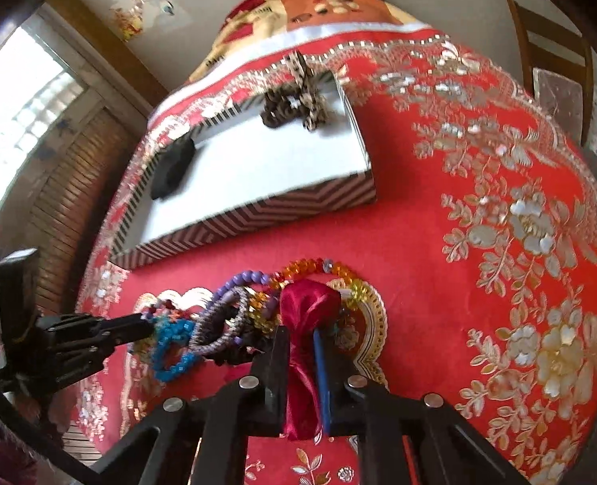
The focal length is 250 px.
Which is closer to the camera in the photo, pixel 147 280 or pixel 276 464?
pixel 276 464

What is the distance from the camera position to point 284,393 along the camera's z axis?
0.230 feet

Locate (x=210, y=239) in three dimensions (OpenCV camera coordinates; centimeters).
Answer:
(-8.5, -0.4, 22.8)

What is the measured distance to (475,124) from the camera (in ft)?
0.631

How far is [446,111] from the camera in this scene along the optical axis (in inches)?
8.46

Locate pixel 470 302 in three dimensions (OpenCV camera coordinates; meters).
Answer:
(0.110, 0.035, 0.126)

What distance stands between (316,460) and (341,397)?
3.87 inches

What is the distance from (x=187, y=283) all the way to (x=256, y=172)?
0.139 meters

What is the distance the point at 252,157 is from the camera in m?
0.283

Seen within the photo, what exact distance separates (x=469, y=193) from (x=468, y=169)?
0.029 m

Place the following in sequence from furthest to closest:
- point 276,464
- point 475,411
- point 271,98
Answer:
1. point 271,98
2. point 276,464
3. point 475,411

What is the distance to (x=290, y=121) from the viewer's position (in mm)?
294

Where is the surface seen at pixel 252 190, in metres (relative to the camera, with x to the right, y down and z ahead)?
(-0.048, -0.054, 0.252)

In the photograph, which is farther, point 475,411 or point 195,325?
point 195,325

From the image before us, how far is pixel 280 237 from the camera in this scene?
0.208m

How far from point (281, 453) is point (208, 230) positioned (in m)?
0.191

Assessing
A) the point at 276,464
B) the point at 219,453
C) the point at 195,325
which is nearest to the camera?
the point at 219,453

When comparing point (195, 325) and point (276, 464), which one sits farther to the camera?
point (195, 325)

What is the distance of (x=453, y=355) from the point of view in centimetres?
11.6

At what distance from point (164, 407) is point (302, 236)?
0.160m

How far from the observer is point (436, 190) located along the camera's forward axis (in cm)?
17.5

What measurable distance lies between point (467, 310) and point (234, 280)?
17.4 cm

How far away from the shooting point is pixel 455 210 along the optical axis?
160 millimetres
